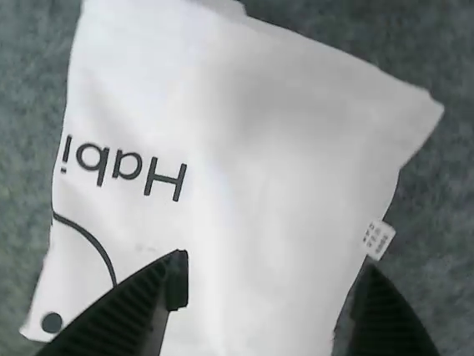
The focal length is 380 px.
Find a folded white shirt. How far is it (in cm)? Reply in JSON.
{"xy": [257, 168], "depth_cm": 18.3}
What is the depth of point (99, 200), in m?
0.191
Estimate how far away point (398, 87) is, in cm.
17.1
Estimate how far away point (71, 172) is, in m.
0.188
